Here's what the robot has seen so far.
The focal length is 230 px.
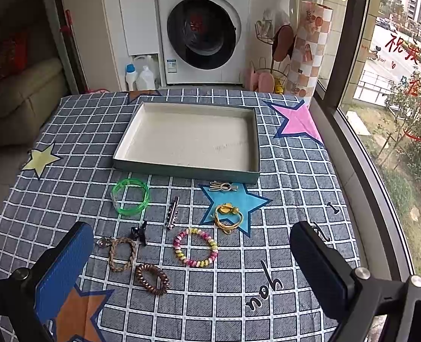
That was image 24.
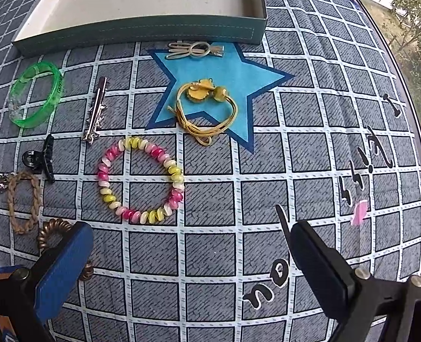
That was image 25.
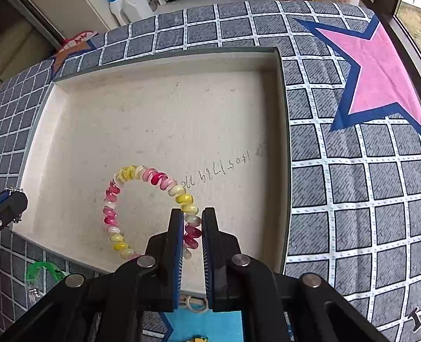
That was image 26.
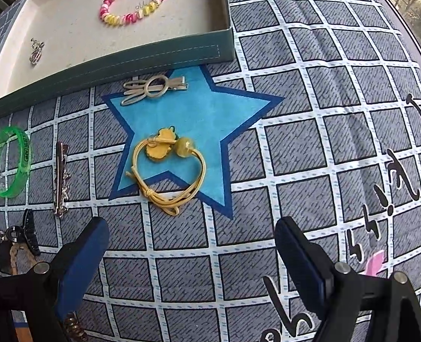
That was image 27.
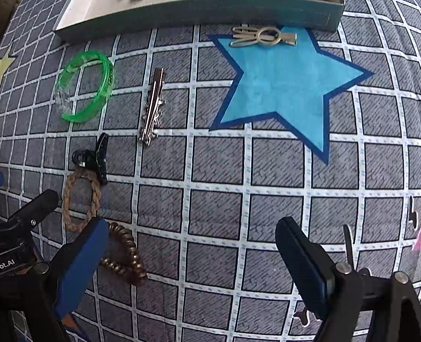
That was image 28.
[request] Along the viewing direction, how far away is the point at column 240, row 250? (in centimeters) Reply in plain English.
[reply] 15.6 cm, roughly.
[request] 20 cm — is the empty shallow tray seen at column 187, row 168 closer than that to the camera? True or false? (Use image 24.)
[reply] False
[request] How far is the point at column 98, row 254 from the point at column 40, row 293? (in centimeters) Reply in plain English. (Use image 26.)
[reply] They're about 12.1 cm apart.
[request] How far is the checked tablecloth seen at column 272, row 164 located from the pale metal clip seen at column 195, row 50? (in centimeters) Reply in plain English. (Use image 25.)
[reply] 12.5 cm
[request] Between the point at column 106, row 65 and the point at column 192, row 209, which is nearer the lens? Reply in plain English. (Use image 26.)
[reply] Closer: the point at column 192, row 209
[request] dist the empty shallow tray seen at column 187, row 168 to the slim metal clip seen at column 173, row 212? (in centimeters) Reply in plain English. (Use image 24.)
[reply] That's roughly 8.5 cm.
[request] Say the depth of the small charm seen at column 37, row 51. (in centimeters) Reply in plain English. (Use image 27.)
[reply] Roughly 18.8 cm.
